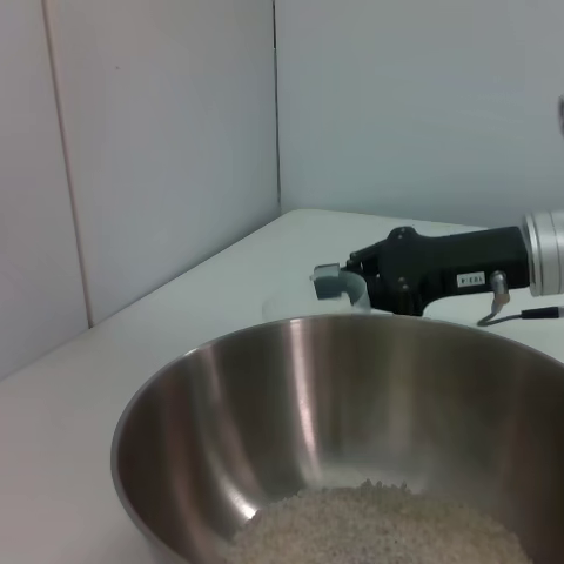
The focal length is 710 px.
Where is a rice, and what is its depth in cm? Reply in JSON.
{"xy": [368, 523], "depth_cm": 37.2}
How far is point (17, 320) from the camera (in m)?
0.530
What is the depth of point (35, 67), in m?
0.506
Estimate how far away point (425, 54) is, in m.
0.810
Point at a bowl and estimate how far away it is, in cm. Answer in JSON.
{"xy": [282, 408], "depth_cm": 40.1}
